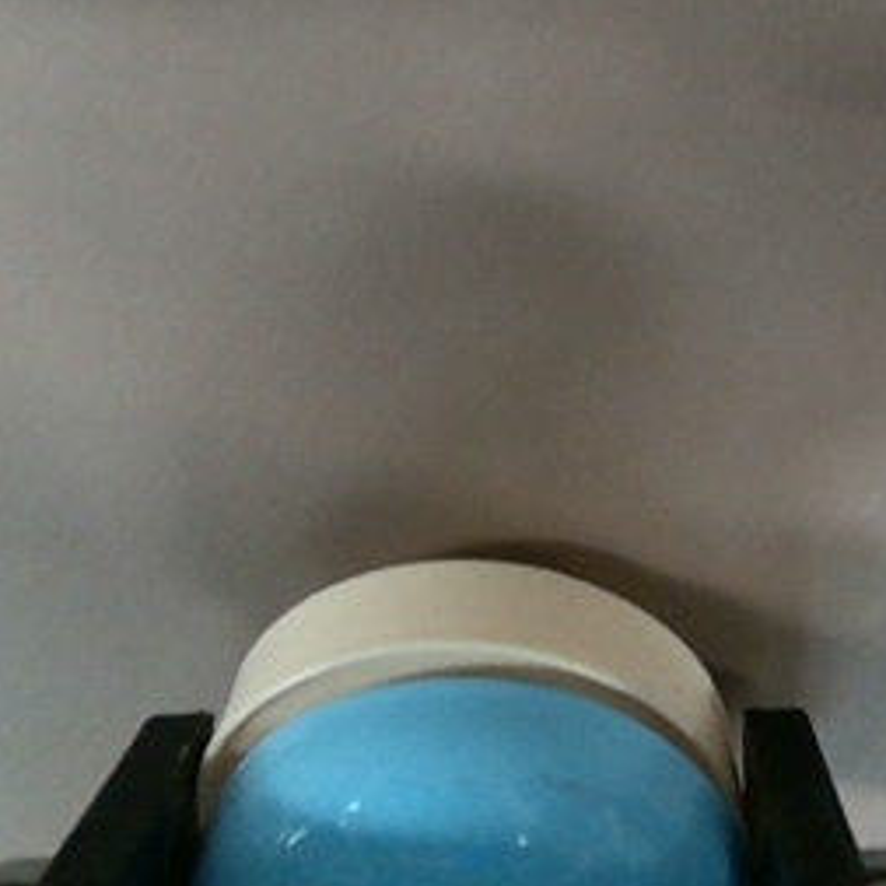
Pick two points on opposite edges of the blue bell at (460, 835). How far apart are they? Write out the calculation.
Physical span ≈ 5.1 cm
Opposite edges: (201, 835), (744, 835)
Apparent span = 744 - 201 = 543 px
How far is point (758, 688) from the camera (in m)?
0.153
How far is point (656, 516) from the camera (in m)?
0.145
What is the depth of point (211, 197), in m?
0.136
